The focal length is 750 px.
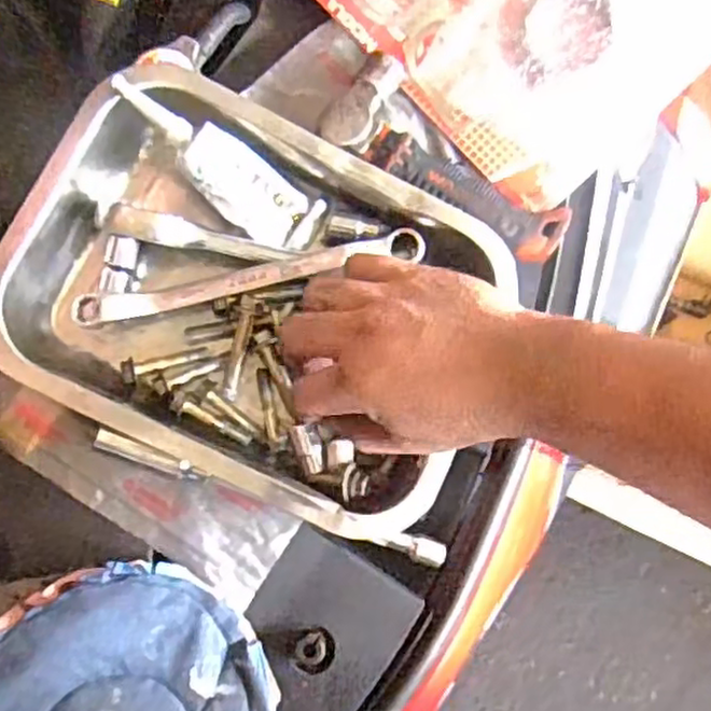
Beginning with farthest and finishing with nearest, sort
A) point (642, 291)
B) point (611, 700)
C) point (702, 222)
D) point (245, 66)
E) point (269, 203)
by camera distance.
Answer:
point (702, 222), point (611, 700), point (642, 291), point (245, 66), point (269, 203)

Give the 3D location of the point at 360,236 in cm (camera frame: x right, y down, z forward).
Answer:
(0.3, -6.7, 42.4)

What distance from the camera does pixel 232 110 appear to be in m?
0.413

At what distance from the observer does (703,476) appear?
0.964ft

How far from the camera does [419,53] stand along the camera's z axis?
0.455 meters

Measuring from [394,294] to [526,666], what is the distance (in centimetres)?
106.0

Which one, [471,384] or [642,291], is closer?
[471,384]

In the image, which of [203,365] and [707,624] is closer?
[203,365]

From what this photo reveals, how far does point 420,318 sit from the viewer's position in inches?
13.20

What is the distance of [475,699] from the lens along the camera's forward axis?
3.925 feet

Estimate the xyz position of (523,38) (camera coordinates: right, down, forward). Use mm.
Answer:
(98, -186, 439)

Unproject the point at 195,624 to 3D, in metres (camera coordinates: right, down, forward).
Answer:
(-0.085, 0.143, 0.399)

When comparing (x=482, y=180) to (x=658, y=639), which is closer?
(x=482, y=180)

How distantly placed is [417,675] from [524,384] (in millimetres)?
192

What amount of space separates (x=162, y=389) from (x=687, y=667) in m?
1.147

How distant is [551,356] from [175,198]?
0.254 m

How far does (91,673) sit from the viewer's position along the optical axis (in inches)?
15.13

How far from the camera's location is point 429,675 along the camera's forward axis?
0.417 metres

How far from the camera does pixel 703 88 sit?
59.1 cm

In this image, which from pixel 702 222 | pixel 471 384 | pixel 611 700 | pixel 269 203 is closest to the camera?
pixel 471 384

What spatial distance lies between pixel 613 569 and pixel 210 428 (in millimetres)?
1036

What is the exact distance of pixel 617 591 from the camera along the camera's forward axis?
4.107 feet

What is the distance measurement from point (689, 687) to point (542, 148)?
1101mm
